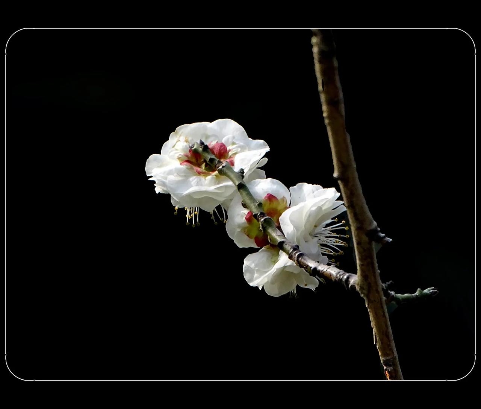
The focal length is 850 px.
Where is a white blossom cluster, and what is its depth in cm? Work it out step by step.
Location: (275, 197)
Edges: (168, 140), (331, 262)
Size in the image = sqrt((331 - 168)**2 + (262 - 140)**2) = 204 px
Physical size ~ 4.9 cm
Depth = focal length * physical size / size in the image = 850 * 4.9 / 204 = 20.4 cm
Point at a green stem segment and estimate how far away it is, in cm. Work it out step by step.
Location: (271, 224)
Edges: (193, 143), (355, 286)
Size in the image = sqrt((355 - 193)**2 + (286 - 143)**2) = 216 px
Physical size ~ 4.8 cm
Depth = focal length * physical size / size in the image = 850 * 4.8 / 216 = 18.9 cm
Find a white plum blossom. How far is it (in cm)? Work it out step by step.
Location: (197, 172)
Edges: (155, 184), (264, 142)
Size in the image = sqrt((264 - 155)**2 + (184 - 142)**2) = 117 px
Physical size ~ 2.9 cm
Depth = focal length * physical size / size in the image = 850 * 2.9 / 117 = 21.1 cm
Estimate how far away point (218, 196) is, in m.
0.204
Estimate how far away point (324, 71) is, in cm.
15.7
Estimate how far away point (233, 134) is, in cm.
21.4
